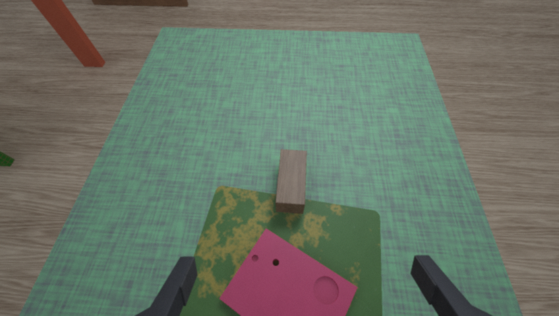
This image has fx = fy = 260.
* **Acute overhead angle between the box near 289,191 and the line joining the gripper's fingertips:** 85 deg
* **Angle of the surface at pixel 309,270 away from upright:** 90 deg
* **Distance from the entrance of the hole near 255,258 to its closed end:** 6 mm
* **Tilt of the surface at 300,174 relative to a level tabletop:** 0 deg
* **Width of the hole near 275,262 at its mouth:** 11 mm
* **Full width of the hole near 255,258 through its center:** 11 mm
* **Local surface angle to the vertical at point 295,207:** 0 deg
